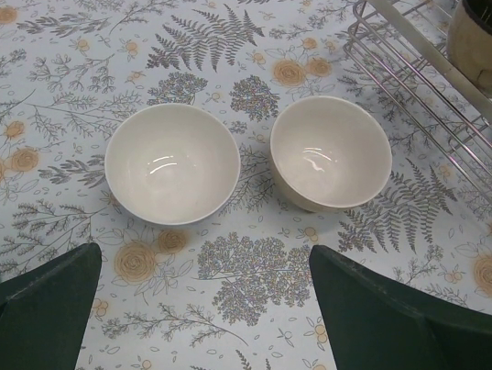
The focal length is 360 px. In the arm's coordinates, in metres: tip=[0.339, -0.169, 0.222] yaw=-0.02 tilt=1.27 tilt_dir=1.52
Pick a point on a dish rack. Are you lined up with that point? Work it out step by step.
Dish rack: pixel (438, 118)
Going straight down, the gripper lands at: (184, 310)
Error right in the picture ≈ 0.293 m
Error up in the picture ≈ 0.223 m
Picture right, in the arm's axes = (cos(yaw), sin(yaw)) = (cos(-0.02), sin(-0.02)) = (1.000, -0.020)
Picture up, in the arm's axes = (-sin(yaw), cos(yaw)) = (0.020, 1.000)
Move = error right * picture right + error up * picture up = 0.293 * (1.000, -0.020) + 0.223 * (0.020, 1.000) = (0.297, 0.217) m
Goal = tip + move = (0.339, -0.169) + (0.297, 0.217) = (0.636, 0.048) m
Length of the move = sqrt(0.297^2 + 0.217^2) = 0.368 m
Lined up (within 0.02 m)? 0.368 >= 0.02, so no
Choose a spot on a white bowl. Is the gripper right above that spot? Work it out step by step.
White bowl: pixel (171, 158)
Going straight down, the gripper lands at: (184, 310)
Error right in the picture ≈ -0.019 m
Error up in the picture ≈ 0.143 m
Picture right, in the arm's axes = (cos(yaw), sin(yaw)) = (cos(-0.02), sin(-0.02)) = (1.000, -0.020)
Picture up, in the arm's axes = (-sin(yaw), cos(yaw)) = (0.020, 1.000)
Move = error right * picture right + error up * picture up = -0.019 * (1.000, -0.020) + 0.143 * (0.020, 1.000) = (-0.016, 0.143) m
Goal = tip + move = (0.339, -0.169) + (-0.016, 0.143) = (0.323, -0.026) m
Length of the move = sqrt((-0.016)^2 + 0.143^2) = 0.144 m
Lined up (within 0.02 m)? 0.144 >= 0.02, so no
